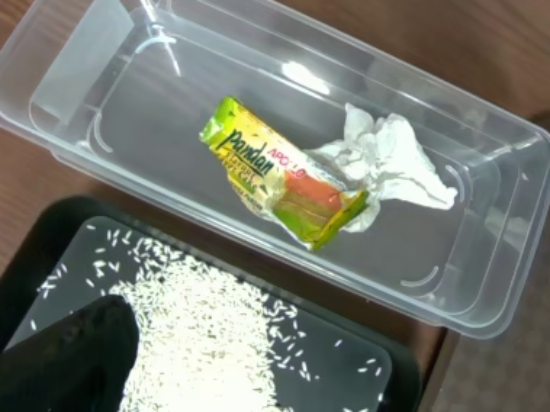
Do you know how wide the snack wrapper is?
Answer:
55 mm
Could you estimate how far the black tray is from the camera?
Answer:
307 mm
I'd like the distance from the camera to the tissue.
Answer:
339 mm
